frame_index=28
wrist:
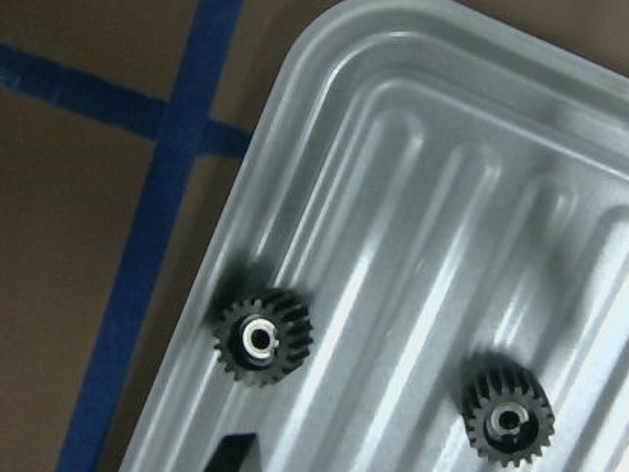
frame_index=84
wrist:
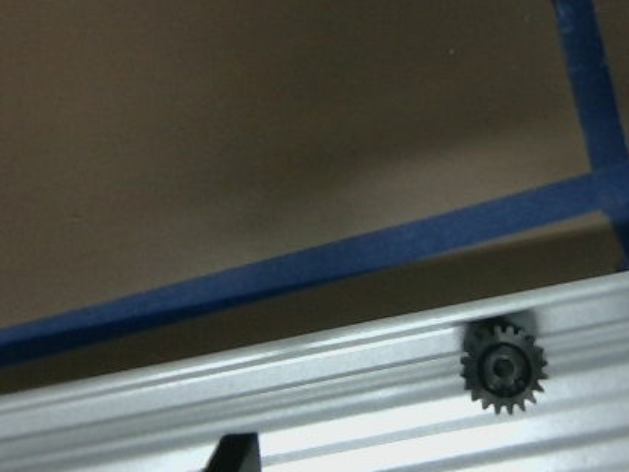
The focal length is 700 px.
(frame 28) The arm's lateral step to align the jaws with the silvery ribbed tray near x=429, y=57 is one centimetre left.
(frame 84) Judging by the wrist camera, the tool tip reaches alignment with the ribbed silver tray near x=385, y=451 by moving down.
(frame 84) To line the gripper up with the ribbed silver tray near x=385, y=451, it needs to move two centimetres left.
